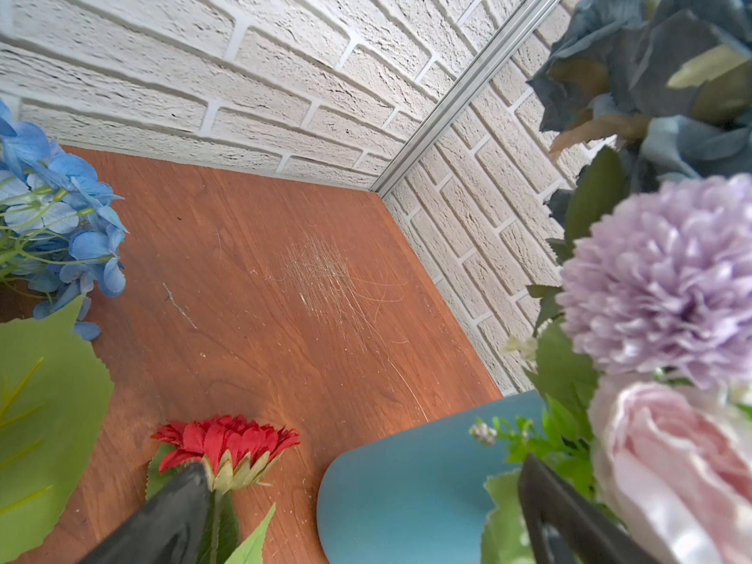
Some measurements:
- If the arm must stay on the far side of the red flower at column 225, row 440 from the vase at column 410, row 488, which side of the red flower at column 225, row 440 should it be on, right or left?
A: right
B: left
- B
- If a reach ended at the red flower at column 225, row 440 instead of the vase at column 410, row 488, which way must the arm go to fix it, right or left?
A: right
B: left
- A
